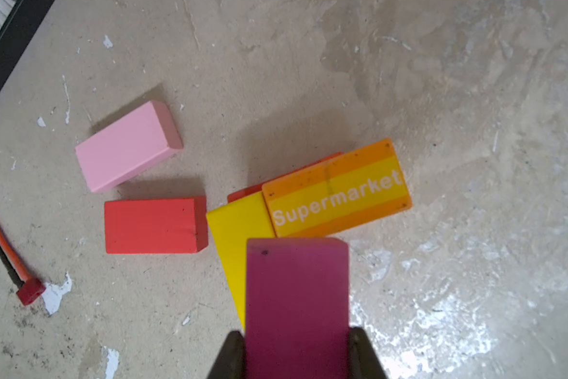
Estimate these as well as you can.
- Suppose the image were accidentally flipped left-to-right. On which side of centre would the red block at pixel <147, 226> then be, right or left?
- right
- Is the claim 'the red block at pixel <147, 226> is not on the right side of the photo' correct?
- yes
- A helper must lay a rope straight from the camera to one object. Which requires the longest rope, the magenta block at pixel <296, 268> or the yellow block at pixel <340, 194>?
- the yellow block
